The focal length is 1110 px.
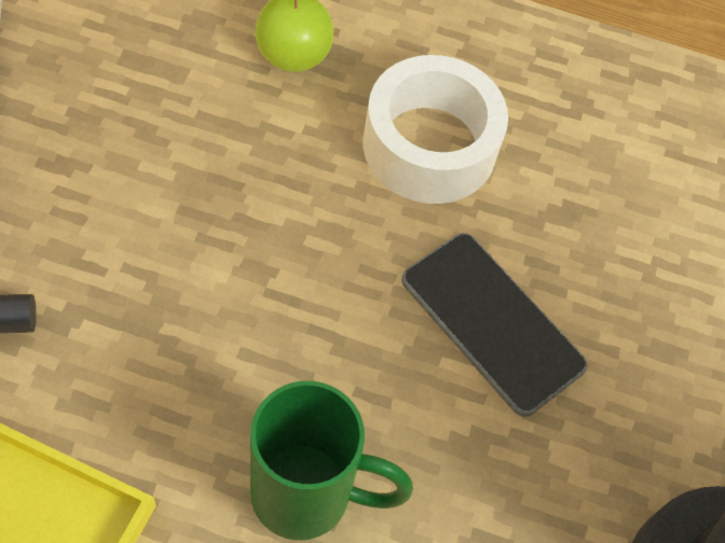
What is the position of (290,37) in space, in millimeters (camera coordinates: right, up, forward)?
(-56, 182, 866)

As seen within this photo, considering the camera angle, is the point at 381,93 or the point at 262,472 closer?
the point at 262,472

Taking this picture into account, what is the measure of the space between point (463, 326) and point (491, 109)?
173 mm

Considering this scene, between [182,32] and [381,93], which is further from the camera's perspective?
[182,32]

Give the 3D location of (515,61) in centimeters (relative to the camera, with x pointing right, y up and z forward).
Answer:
(12.9, 17.7, 93.9)

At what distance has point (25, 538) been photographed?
2.347 ft

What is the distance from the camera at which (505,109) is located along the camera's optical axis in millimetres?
855

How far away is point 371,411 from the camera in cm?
78.1

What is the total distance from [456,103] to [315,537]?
364 millimetres

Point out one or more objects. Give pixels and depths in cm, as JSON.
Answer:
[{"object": "mug", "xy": [313, 451], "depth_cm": 75.9}, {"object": "phone", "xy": [494, 323], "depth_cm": 81.2}]

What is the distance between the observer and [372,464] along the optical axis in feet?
2.16

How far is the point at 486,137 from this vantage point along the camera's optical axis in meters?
0.84

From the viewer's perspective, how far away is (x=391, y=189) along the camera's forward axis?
0.87 meters

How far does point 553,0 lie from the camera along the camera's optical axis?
2.19 m

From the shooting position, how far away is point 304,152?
2.878 feet

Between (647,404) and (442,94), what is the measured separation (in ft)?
0.95

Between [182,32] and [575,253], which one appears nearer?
[575,253]

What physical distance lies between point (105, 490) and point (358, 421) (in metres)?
0.19
